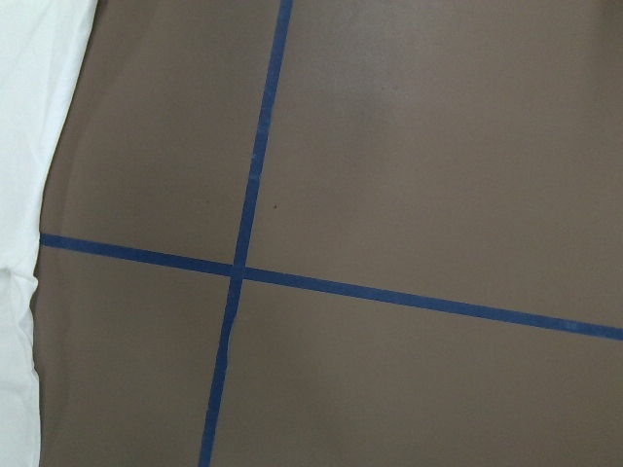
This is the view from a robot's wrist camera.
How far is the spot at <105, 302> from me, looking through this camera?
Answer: 36.2 cm
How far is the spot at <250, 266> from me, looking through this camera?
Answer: 36.6 cm
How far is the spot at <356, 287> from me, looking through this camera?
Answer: 36.9 cm
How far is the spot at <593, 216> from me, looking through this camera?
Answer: 37.4 cm
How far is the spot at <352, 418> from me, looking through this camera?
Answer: 37.0 cm
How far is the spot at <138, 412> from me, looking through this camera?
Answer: 36.4 cm
